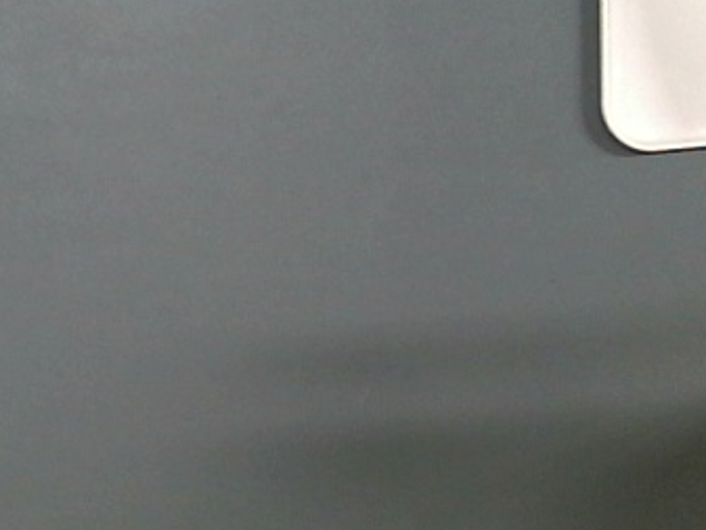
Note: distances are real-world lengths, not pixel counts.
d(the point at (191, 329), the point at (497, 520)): 27 centimeters.
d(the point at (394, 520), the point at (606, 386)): 18 centimeters.
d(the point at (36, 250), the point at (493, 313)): 32 centimeters.
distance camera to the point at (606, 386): 61 centimeters.
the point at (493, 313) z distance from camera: 59 centimeters.
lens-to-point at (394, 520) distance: 61 centimeters.
